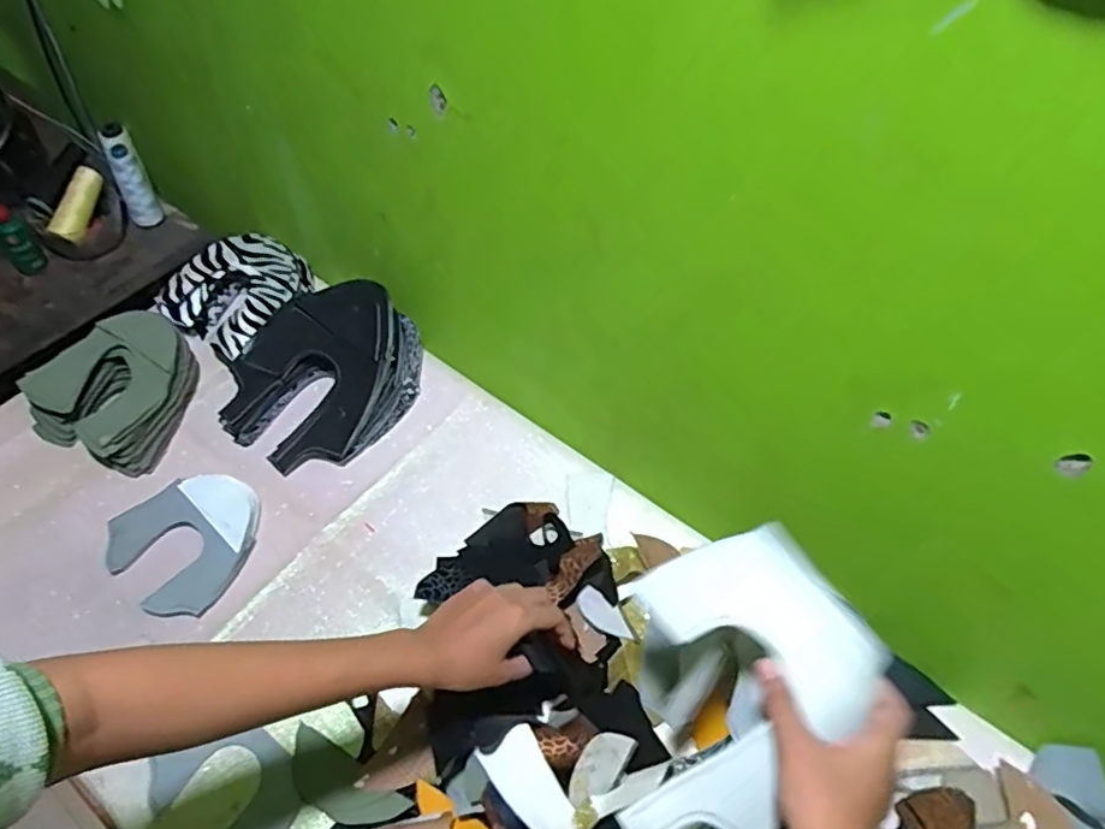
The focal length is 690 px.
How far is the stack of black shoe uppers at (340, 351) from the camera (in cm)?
83.5
